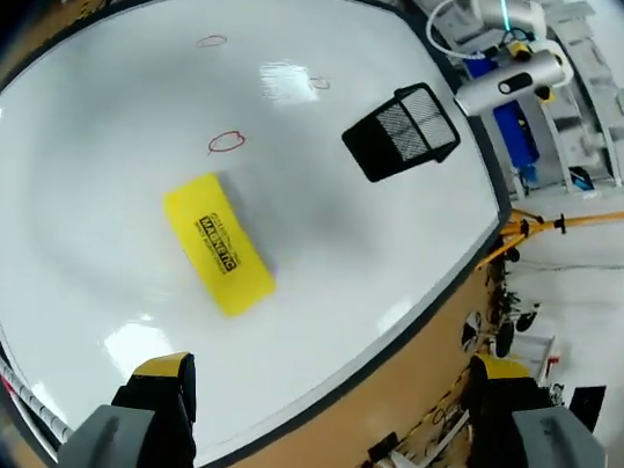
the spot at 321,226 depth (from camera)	24.4 cm.
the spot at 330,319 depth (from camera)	23.6 cm.
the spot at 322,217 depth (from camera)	24.6 cm.
